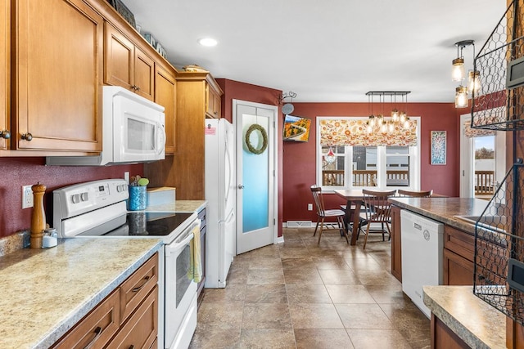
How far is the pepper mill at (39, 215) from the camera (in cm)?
154.7
